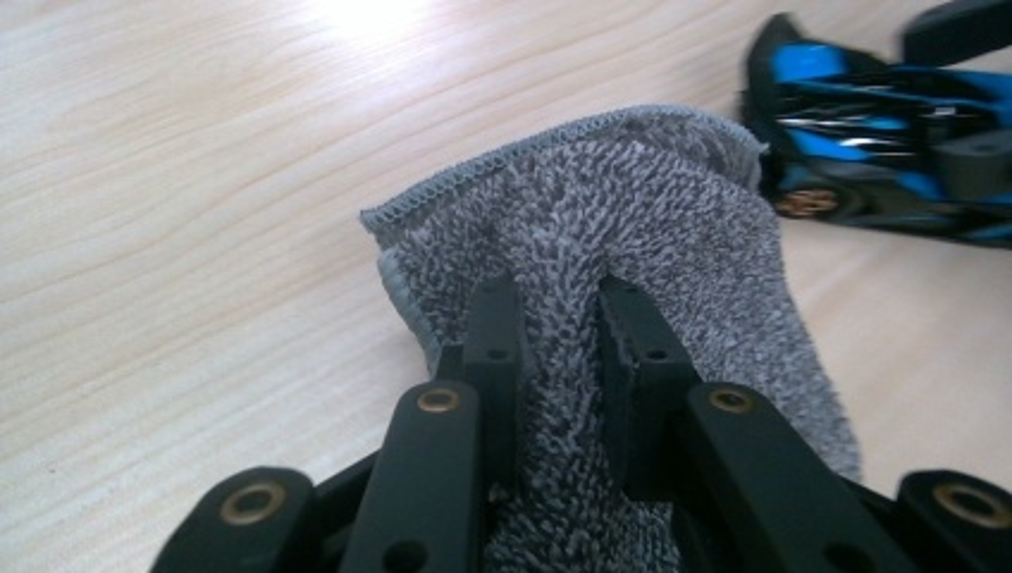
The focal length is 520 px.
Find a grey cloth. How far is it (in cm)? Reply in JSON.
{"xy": [619, 196], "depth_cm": 10.5}
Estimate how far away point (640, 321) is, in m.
0.09
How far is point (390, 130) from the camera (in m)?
0.20
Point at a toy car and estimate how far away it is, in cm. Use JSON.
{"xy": [886, 134], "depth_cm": 17.7}
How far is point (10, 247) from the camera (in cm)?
16.7
